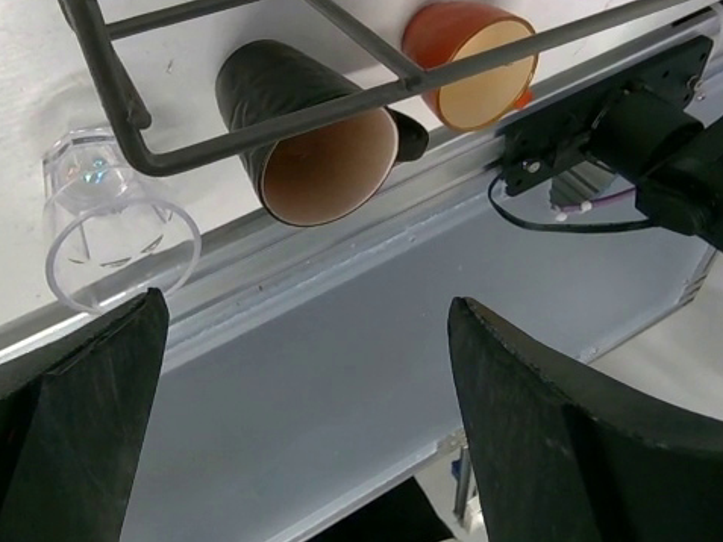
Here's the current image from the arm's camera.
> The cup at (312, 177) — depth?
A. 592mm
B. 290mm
B
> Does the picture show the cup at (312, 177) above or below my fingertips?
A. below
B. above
B
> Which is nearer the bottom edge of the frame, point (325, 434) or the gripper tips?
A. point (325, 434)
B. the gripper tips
A
